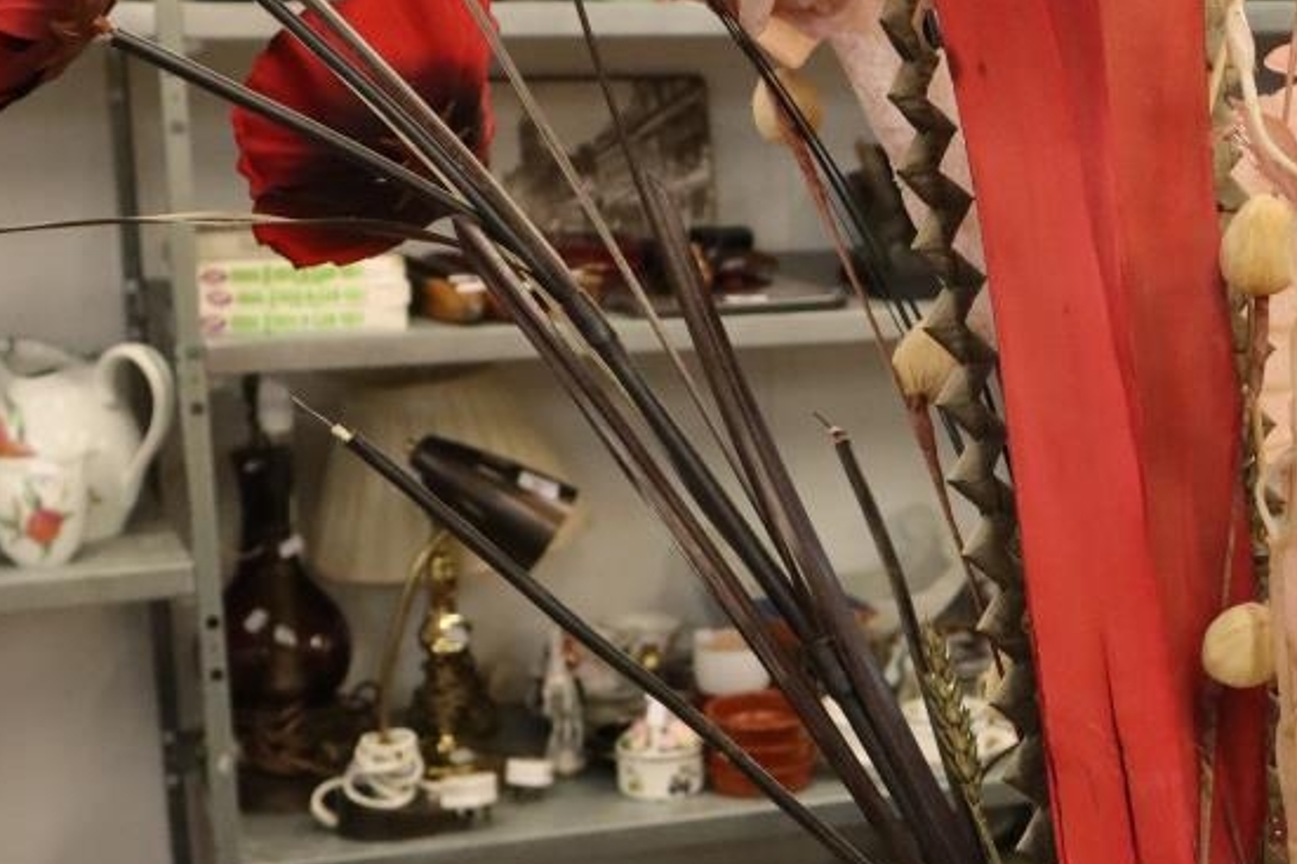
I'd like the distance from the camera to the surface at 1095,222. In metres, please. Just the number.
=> 1.13
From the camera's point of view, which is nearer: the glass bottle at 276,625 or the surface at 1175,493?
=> surface at 1175,493
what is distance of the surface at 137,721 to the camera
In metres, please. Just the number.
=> 3.38
